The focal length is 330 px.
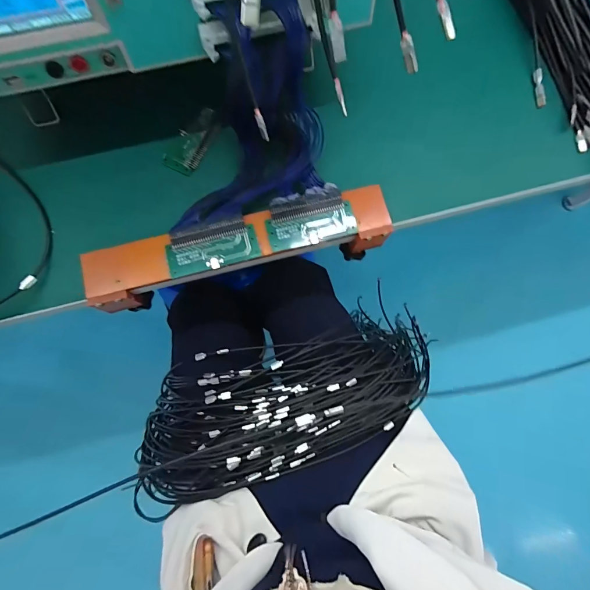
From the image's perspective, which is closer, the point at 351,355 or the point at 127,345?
the point at 351,355

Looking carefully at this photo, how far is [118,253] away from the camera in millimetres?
343

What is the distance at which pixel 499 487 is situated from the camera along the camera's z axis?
1.772 feet

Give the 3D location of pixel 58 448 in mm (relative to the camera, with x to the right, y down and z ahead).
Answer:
(-981, 632, 1368)

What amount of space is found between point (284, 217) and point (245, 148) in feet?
0.304

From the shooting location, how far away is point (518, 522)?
1.639 ft

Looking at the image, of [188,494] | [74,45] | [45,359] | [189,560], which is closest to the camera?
[74,45]

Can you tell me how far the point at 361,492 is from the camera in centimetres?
36.6

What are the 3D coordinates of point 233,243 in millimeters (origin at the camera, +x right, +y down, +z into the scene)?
(-67, -56, 357)

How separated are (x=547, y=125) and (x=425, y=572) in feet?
1.642

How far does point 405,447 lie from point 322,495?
0.127m

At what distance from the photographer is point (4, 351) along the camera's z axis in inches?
41.88

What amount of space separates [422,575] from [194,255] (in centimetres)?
31.7

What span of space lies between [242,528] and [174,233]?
334 mm

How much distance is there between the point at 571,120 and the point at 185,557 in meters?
0.681

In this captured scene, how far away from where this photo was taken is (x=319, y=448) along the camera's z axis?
16.48 inches

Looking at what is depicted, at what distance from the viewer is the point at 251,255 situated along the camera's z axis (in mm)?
360

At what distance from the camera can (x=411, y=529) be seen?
9.73 inches

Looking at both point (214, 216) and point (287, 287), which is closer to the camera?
point (214, 216)

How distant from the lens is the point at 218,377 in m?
0.445

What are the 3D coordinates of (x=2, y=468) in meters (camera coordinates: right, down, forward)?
(-1.089, 0.644, 1.227)

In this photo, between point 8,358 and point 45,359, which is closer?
point 8,358

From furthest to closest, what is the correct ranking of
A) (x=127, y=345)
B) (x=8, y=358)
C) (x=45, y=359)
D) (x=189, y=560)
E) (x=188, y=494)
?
(x=127, y=345), (x=45, y=359), (x=8, y=358), (x=188, y=494), (x=189, y=560)
